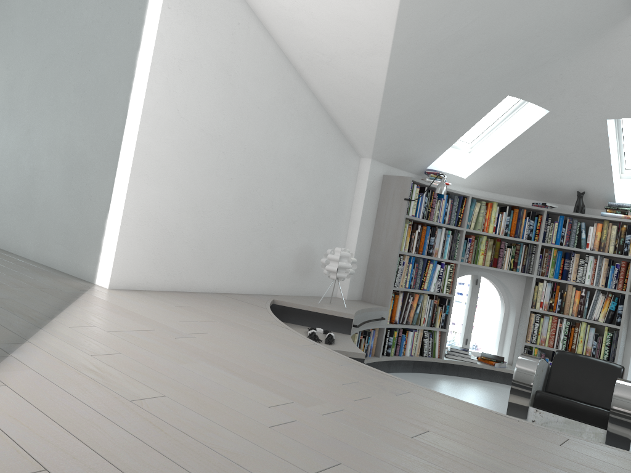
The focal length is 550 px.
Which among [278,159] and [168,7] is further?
[278,159]

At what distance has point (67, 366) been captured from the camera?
6.18 feet

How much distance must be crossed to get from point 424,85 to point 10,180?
3.68 meters

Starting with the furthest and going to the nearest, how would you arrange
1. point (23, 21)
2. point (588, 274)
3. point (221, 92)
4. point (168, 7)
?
point (588, 274), point (23, 21), point (221, 92), point (168, 7)

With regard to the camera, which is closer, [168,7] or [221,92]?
[168,7]

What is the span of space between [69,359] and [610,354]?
572 centimetres

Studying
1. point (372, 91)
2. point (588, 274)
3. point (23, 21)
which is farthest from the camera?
point (588, 274)

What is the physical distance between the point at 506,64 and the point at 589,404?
2.79 metres

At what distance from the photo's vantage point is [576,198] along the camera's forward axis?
6.37 metres

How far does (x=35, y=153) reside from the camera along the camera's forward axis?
4.56 m

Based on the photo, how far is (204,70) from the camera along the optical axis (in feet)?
13.2

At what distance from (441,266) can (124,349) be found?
14.5 ft

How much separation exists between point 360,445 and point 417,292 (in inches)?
172

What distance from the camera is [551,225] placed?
20.5 feet

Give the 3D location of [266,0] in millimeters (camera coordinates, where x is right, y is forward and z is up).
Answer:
(-373, 4156, 1673)

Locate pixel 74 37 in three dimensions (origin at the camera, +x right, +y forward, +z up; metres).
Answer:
(-1.95, 4.41, 1.48)

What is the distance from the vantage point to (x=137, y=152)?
369cm

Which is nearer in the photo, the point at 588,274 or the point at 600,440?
the point at 600,440

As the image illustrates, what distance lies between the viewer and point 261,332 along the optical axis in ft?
10.1

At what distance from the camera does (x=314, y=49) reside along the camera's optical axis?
14.6ft

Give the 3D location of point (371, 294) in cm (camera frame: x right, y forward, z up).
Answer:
(59, 573, -78)

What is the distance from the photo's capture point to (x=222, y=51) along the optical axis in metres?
4.14

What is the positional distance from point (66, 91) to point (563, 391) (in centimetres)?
461
